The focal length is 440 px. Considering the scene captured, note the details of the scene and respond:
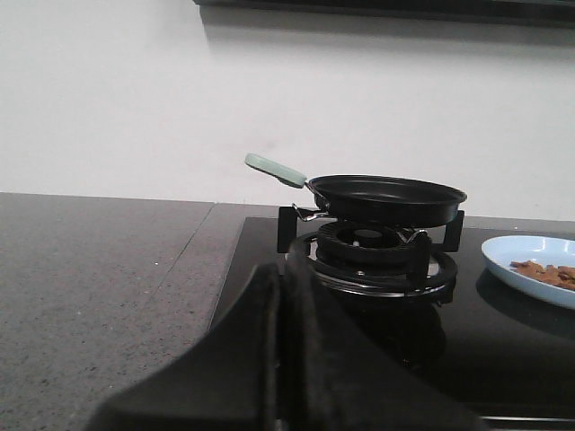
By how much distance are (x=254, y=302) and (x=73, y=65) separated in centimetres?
72.6

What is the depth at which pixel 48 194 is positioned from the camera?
757 millimetres

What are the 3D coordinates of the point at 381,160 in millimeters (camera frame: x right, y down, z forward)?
(157, -60, 745)

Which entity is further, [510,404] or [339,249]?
[339,249]

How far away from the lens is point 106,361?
0.301 metres

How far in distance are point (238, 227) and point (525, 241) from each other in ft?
1.215

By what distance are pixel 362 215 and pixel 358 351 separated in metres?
0.340

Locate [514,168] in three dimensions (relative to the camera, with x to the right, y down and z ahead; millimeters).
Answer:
(383, -46, 752)

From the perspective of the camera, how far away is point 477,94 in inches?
28.31

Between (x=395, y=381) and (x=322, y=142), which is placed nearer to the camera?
(x=395, y=381)

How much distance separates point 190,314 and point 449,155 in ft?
1.775

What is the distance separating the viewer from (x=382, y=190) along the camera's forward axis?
54.9 centimetres

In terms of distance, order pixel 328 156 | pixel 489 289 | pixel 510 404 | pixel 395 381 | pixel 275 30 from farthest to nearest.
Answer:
pixel 328 156, pixel 275 30, pixel 489 289, pixel 510 404, pixel 395 381

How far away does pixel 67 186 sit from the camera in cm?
75.3

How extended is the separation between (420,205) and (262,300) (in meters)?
0.330

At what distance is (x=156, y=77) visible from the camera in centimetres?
70.9

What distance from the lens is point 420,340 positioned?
34.0cm

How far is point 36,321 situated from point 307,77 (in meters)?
0.516

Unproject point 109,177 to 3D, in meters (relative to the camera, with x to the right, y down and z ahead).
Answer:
(-0.303, -0.031, 0.750)

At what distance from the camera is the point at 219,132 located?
0.733m

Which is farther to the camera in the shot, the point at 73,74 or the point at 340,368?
the point at 73,74

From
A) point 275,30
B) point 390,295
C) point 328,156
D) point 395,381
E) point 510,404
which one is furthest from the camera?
point 328,156

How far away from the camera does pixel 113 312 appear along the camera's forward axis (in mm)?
367
